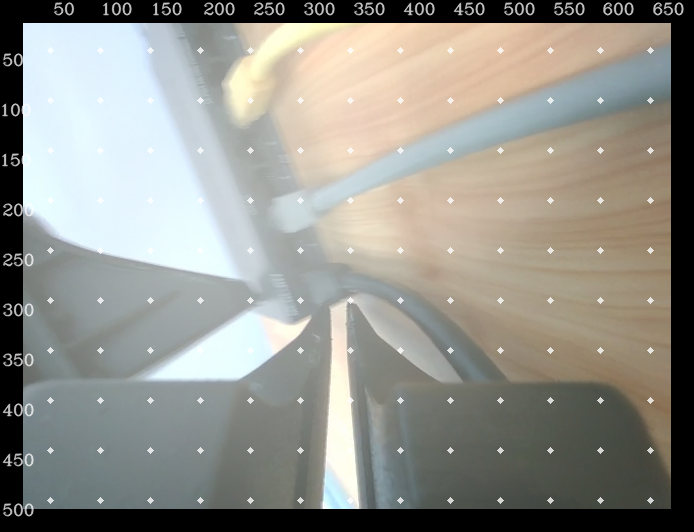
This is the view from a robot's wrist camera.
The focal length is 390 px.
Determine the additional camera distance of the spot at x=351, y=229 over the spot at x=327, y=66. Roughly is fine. 3 cm, approximately.
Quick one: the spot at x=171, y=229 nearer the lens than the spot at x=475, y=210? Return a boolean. false
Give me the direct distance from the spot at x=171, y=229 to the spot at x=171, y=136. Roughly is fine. It's about 9 cm.
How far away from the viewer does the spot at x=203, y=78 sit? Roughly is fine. The depth is 15 cm.
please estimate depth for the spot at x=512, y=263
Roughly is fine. It's about 8 cm away.
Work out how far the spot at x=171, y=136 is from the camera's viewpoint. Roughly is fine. That's 39 cm.
